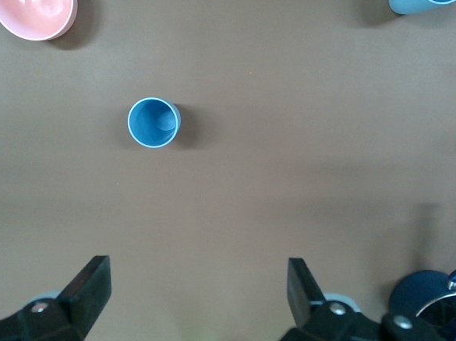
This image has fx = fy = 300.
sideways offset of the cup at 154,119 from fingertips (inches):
left 4
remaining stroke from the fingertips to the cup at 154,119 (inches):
17
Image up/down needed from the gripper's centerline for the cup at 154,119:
up
